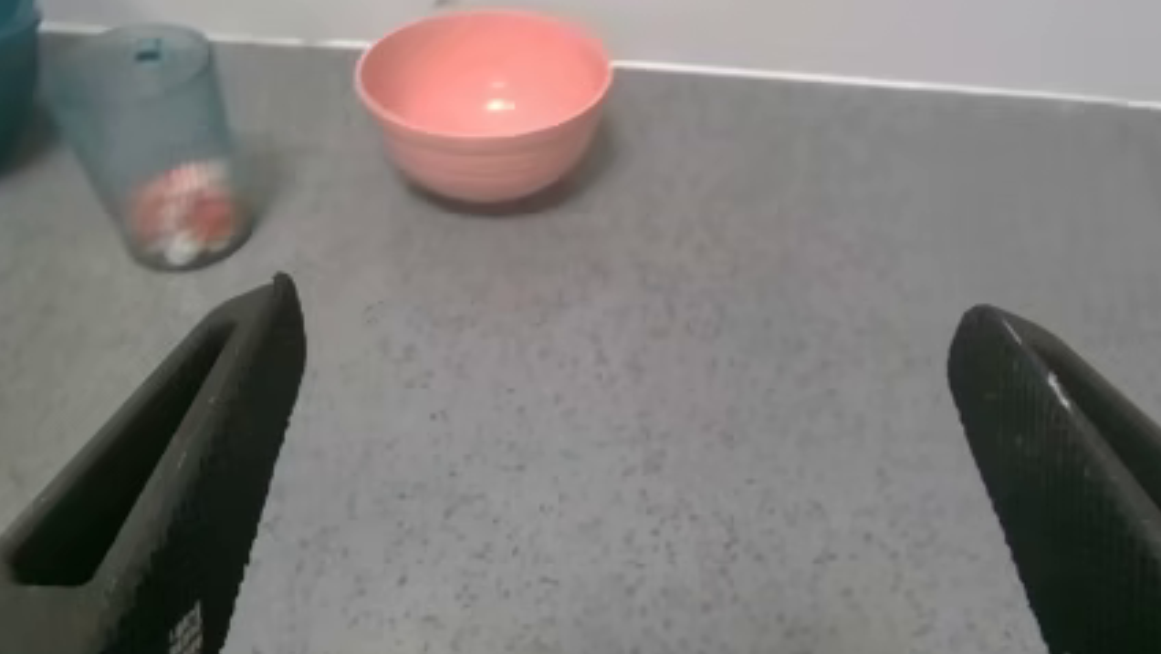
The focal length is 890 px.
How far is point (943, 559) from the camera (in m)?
0.371
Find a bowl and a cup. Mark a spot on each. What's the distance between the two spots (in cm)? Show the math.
Bowl: pixel (480, 102), depth ≈ 58.0 cm
Cup: pixel (154, 146), depth ≈ 43.8 cm
Difference across the image ≈ 16.3 cm
Depth difference = 58.0 - 43.8 = 14.2 cm
Total distance = sqrt(difference across the image^2 + depth difference^2) = sqrt(16.3^2 + 14.2^2) = 21.6 cm
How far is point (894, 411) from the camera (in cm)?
42.9
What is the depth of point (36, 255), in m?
0.508
